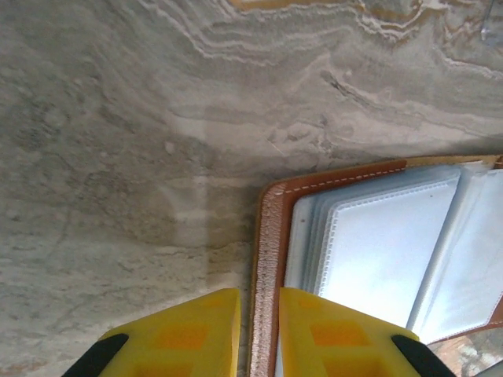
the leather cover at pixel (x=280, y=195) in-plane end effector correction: right: 6 millimeters and up: 31 millimeters
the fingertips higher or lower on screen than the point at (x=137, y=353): higher
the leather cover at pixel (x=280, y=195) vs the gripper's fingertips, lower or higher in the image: higher
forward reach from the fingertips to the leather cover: 12 millimeters
